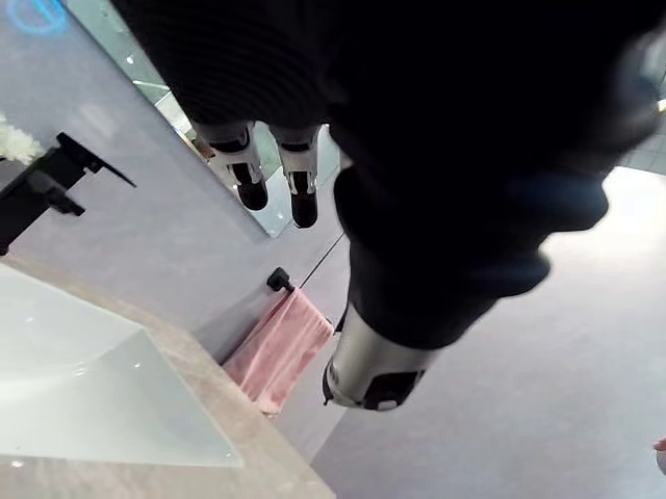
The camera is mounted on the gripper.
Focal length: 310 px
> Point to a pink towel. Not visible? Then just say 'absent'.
(275, 353)
